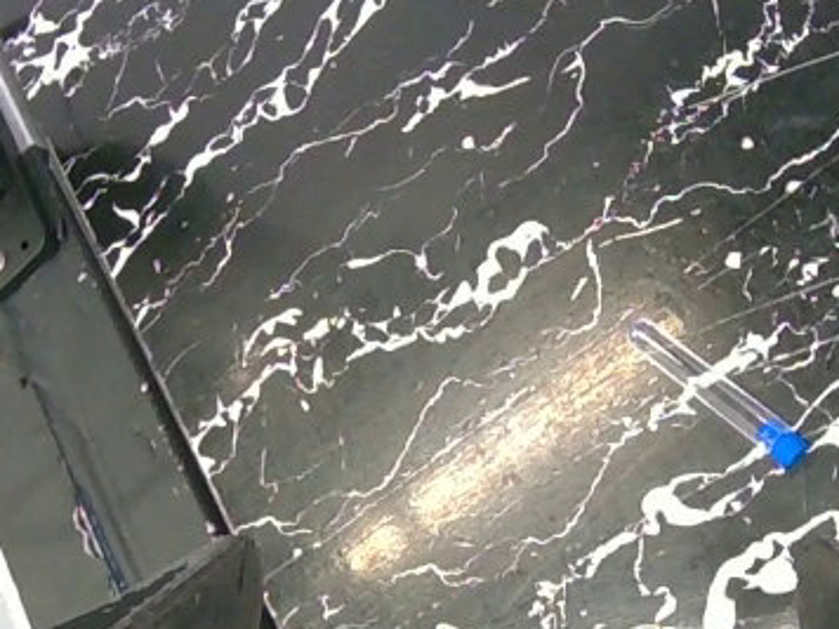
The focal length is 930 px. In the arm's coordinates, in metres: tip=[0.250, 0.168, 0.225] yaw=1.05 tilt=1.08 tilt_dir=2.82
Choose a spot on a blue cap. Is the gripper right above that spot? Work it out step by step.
Blue cap: at (788, 448)
Where the gripper would land: (733, 580)
Gap right in the picture ≈ 0.023 m
Gap up in the picture ≈ 0.048 m
Picture right, in the arm's axes = (cos(yaw), sin(yaw)) = (cos(1.05), sin(1.05)) = (0.498, 0.867)
Picture up, in the arm's axes = (-sin(yaw), cos(yaw)) = (-0.867, 0.498)
Move = gap right × picture right + gap up × picture up = 0.023 × (0.498, 0.867) + 0.048 × (-0.867, 0.498) = (-0.030, 0.044) m
New position = tip + move = (0.250, 0.168) + (-0.030, 0.044) = (0.220, 0.212) m
Distance to move = √((-0.030)² + 0.044²) = 0.053 m
Lined up (within 0.02 m)? 0.053 ≥ 0.02, so no
